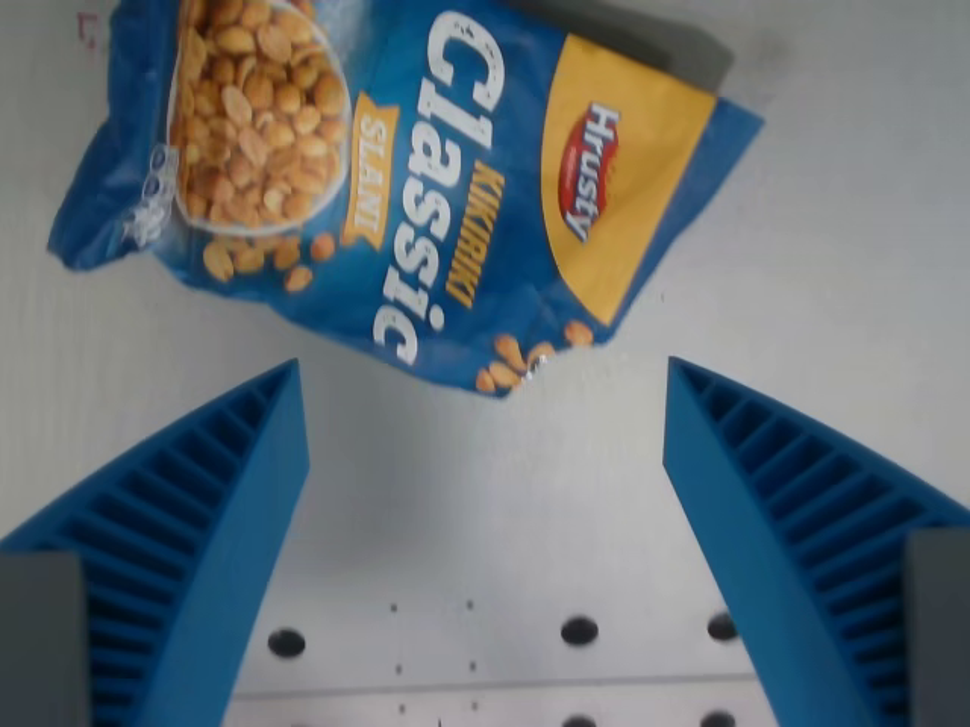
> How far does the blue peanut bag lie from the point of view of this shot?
33.8 cm
